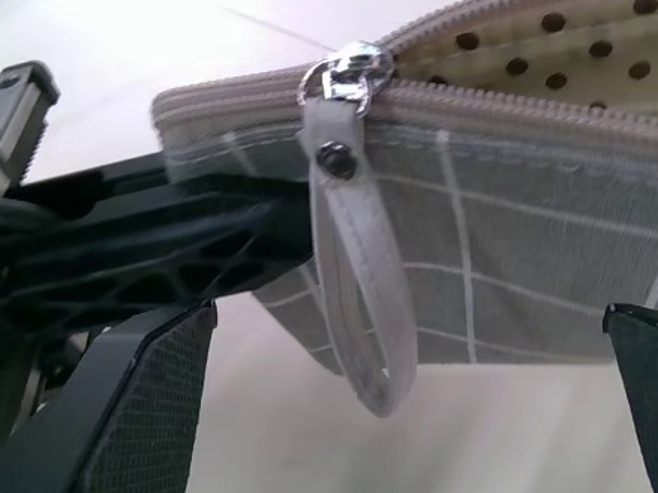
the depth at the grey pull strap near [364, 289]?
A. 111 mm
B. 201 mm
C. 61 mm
A
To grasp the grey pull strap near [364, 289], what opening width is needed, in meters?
0.016 m
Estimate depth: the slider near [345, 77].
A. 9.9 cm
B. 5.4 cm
A
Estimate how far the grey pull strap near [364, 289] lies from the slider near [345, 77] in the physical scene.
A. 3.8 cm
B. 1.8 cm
A
